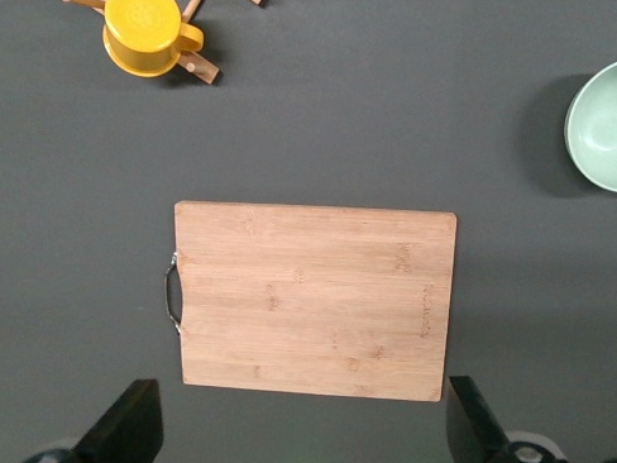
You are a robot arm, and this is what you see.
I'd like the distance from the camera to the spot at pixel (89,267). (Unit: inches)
About 25.0 inches.

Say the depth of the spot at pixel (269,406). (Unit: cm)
Around 64.8 centimeters.

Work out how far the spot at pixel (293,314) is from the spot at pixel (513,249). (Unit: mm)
About 274 millimeters apart.

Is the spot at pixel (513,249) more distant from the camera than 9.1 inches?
yes

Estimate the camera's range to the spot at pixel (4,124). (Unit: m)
Depth: 0.607 meters.

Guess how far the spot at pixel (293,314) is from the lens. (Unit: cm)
It's about 60.3 centimeters away.

